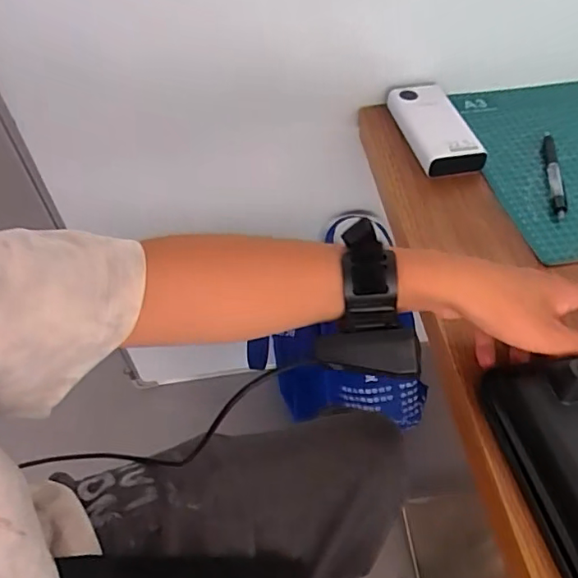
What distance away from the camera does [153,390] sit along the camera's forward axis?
1269 mm

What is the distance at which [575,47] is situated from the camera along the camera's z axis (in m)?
0.683

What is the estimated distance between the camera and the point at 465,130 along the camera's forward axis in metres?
0.597

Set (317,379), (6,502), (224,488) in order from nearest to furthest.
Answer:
(6,502) < (224,488) < (317,379)

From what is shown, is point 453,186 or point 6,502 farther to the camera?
point 453,186

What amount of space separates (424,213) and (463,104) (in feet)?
0.632

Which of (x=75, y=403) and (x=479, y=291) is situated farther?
(x=75, y=403)

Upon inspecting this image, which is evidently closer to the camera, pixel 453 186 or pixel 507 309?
pixel 507 309

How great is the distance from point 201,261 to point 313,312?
86 millimetres

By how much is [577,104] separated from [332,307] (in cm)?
51.1

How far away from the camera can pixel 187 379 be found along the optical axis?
1263mm

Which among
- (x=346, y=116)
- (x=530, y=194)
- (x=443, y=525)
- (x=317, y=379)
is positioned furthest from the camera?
(x=443, y=525)

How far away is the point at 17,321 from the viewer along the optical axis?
0.955ft

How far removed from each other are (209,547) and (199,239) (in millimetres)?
279

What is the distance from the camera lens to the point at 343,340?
0.371m

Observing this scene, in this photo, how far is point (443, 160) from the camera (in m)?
0.569

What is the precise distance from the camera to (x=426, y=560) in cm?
116.2

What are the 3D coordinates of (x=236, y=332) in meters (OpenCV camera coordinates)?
(-0.039, 0.032, 0.392)

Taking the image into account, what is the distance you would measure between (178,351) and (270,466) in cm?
71.4

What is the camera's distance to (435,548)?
45.48 inches

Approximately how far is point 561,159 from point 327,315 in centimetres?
37.8

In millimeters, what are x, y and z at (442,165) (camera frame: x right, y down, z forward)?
(165, -133, 576)

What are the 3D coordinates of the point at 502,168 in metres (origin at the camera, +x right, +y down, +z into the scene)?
(0.235, -0.132, 0.589)
